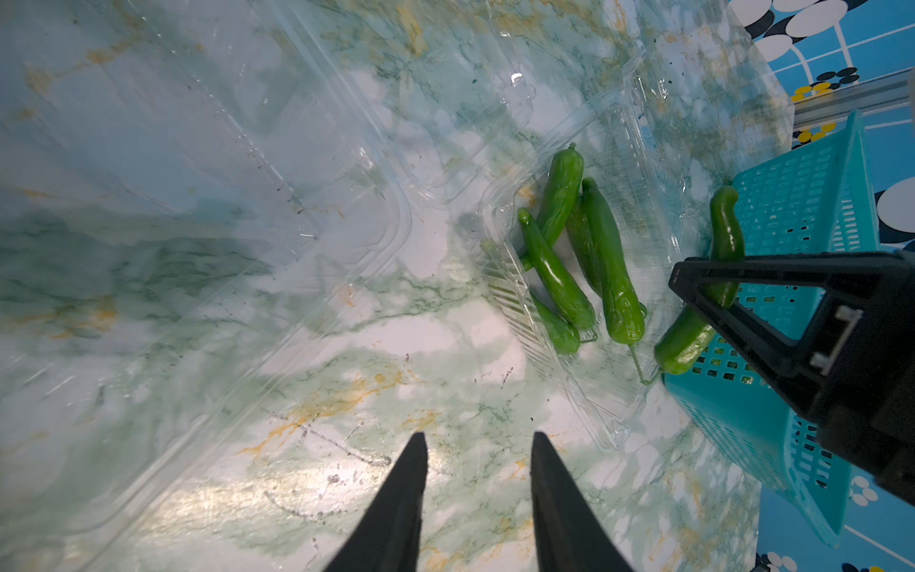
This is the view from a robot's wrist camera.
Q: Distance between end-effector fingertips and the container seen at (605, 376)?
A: 218 millimeters
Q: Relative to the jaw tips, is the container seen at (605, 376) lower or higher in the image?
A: higher
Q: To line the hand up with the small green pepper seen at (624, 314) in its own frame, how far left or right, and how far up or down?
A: 100 millimeters to the right, then 32 millimeters down
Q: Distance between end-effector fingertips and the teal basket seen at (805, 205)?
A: 391 millimeters
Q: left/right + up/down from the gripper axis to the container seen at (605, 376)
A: 115 millimeters to the right, then 115 millimeters down
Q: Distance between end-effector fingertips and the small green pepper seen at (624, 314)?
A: 154 millimeters
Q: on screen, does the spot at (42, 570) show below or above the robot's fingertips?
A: below
